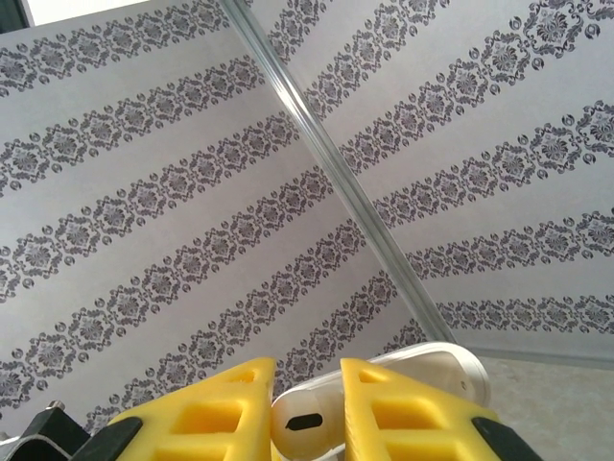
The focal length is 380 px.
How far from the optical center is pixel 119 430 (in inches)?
2.37

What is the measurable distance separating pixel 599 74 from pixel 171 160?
0.626m

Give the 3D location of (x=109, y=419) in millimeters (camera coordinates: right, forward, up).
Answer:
(-296, 561, -277)

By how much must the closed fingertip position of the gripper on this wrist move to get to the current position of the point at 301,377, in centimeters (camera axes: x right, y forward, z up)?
(-1.1, 61.7, -23.5)

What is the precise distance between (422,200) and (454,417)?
68.2 centimetres

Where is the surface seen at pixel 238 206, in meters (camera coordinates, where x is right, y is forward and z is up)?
(-0.130, 0.714, 0.054)

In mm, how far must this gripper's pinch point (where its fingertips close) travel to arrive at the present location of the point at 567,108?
523

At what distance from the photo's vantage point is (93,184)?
1.993ft

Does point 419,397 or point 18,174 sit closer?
point 419,397

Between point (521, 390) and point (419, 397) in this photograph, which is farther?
point (521, 390)

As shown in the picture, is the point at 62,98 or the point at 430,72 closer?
the point at 430,72

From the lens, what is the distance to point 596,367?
582 mm

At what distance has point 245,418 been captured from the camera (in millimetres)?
64

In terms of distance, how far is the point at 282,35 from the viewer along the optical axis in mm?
747

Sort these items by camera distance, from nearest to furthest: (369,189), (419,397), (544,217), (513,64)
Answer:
(419,397) → (513,64) → (544,217) → (369,189)

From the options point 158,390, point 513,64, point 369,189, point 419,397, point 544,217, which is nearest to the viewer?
point 419,397

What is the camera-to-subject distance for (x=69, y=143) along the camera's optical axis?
60.2 cm

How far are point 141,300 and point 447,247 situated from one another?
0.558 meters

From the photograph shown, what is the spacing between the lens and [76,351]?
558 millimetres

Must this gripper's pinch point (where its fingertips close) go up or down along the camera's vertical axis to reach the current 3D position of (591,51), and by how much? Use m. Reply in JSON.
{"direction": "up", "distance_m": 0.239}

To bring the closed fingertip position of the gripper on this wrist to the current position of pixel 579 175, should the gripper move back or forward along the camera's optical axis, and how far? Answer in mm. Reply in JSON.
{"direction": "forward", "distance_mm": 396}

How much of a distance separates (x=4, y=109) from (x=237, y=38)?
0.433 m

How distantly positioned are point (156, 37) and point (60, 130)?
0.249 m

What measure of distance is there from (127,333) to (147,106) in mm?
393

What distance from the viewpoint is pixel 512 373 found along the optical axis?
2.183 ft

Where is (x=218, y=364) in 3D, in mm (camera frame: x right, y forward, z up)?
(-153, 647, -223)

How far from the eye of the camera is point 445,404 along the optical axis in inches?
2.65
